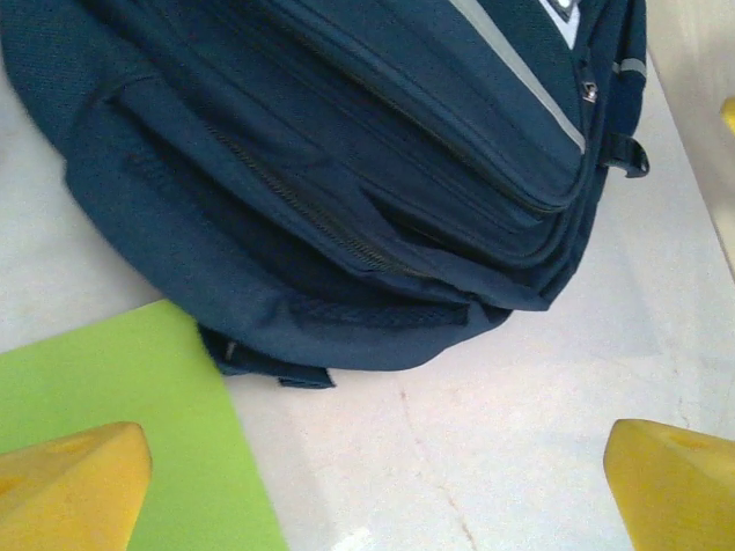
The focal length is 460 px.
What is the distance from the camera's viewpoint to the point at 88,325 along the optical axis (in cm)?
15.4

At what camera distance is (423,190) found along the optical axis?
0.634ft

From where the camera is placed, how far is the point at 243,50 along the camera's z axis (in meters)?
0.157

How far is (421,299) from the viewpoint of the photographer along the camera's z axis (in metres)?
0.187

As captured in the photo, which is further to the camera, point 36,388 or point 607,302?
point 607,302

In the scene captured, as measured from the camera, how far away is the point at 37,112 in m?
0.153

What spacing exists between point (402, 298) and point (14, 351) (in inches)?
5.24

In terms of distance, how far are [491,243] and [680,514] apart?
14.9cm

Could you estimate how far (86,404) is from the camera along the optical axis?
149mm

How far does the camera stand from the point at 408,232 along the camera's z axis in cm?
20.0

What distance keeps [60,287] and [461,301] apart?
14.9 centimetres

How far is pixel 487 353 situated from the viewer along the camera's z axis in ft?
0.827

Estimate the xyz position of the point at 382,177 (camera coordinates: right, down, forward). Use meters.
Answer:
(0.006, -0.039, 0.182)

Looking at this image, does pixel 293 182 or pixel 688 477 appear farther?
pixel 293 182

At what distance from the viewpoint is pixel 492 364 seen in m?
0.253

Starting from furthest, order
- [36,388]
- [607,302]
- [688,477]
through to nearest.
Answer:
[607,302], [36,388], [688,477]

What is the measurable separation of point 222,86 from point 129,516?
126 mm

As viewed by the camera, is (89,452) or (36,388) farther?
(36,388)

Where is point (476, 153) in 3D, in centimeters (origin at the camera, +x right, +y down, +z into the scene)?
(4.7, -5.2, 19.4)

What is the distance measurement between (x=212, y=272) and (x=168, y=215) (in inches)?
0.87

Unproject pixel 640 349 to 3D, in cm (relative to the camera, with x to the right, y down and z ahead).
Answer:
(20.6, 5.5, 33.9)

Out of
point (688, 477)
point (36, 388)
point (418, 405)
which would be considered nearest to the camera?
point (688, 477)

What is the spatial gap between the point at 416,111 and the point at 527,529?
0.219 meters
